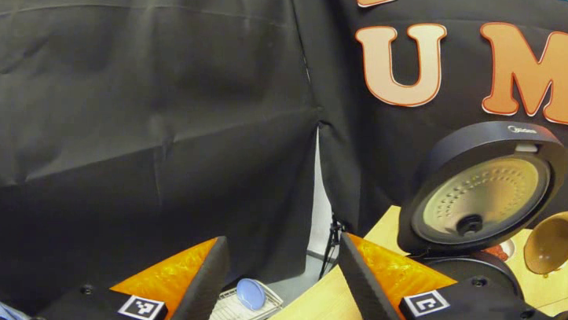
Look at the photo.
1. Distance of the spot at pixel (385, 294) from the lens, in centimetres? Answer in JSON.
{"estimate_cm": 8.3}
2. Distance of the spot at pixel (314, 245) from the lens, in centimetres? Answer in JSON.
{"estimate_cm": 142.8}
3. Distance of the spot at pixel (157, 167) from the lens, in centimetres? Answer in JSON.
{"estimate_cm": 53.6}
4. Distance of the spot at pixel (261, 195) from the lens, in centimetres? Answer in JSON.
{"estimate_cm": 91.3}
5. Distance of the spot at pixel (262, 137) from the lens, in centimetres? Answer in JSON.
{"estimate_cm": 81.4}
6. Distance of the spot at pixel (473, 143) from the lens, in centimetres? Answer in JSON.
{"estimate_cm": 20.1}
